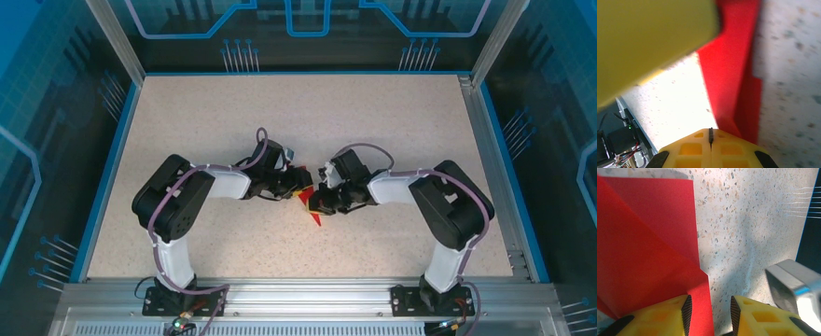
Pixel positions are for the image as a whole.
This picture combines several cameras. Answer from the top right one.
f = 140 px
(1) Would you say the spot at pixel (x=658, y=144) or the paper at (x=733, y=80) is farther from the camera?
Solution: The spot at pixel (x=658, y=144).
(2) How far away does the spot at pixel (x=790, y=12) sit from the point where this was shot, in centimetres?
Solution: About 4.9 cm.
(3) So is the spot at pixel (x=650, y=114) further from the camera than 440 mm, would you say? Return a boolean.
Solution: False
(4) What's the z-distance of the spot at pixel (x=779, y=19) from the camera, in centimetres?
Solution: About 5.2 cm.
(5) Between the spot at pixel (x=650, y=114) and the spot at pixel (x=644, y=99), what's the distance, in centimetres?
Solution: About 2.9 cm.
